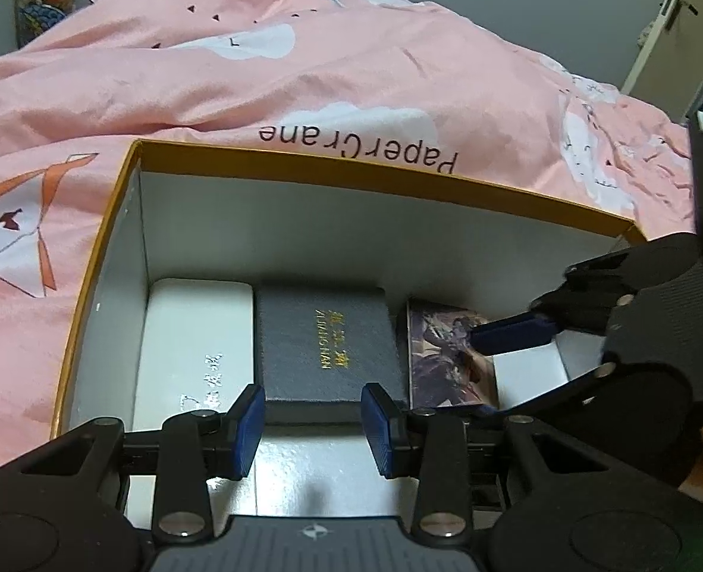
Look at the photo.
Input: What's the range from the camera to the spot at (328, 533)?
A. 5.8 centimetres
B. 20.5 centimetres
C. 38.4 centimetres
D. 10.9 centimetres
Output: A. 5.8 centimetres
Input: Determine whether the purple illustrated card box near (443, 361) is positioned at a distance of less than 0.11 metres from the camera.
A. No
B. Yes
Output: A. No
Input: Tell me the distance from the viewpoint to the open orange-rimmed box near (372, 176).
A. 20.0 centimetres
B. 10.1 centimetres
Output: A. 20.0 centimetres
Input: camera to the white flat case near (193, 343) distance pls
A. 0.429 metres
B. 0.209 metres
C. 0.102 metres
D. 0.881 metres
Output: B. 0.209 metres
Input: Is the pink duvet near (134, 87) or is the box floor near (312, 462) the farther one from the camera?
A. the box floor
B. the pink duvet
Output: B. the pink duvet
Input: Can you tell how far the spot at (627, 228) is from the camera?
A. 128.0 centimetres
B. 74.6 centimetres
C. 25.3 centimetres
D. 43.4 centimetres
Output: C. 25.3 centimetres
